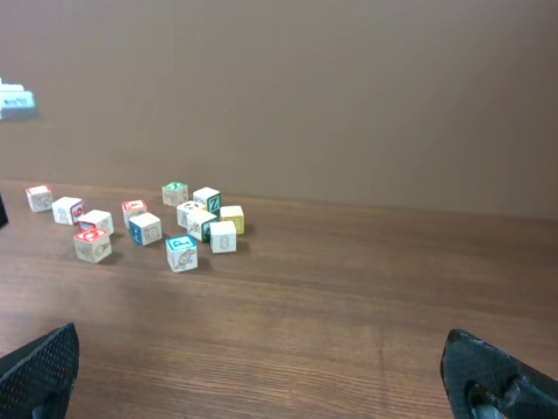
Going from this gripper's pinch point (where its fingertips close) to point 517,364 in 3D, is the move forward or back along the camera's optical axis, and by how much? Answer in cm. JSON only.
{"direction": "back", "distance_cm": 2.0}

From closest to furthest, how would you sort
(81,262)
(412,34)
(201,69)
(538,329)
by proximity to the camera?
(538,329) → (81,262) → (412,34) → (201,69)

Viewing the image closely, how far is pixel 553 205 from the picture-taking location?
0.615 metres

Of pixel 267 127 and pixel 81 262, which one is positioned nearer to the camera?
pixel 81 262

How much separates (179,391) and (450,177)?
1.675 ft

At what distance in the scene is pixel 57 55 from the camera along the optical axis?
1.865 feet

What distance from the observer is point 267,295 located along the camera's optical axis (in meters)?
0.402

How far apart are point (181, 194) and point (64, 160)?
24.1 cm

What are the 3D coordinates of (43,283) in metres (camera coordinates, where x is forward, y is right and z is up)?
(0.394, -0.256, -0.080)

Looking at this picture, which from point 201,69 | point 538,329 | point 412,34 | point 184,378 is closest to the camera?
point 184,378

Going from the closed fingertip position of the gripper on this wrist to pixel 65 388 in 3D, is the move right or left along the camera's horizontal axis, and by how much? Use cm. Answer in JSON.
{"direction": "left", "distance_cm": 4.6}

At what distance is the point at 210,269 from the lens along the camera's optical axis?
17.17 inches

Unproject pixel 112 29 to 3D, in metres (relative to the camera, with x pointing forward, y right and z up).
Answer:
(0.547, -0.250, 0.269)

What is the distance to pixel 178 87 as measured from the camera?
57.9cm

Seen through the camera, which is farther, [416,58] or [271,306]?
[416,58]

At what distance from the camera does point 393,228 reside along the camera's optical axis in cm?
55.9

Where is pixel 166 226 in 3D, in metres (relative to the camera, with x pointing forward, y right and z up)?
(0.525, -0.159, -0.024)

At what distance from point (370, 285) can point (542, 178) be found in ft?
1.220

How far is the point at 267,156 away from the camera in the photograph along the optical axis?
61.8 cm

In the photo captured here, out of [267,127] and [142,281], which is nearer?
[142,281]

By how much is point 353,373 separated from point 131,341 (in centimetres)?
19.5

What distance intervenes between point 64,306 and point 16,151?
0.429m

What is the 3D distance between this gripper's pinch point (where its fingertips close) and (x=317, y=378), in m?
0.241

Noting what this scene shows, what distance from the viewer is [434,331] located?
0.370 meters

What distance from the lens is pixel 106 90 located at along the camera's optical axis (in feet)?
1.930

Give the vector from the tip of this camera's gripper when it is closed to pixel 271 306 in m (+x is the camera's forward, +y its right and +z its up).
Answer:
(0.292, -0.003, -0.065)

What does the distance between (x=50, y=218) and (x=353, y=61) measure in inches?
19.37
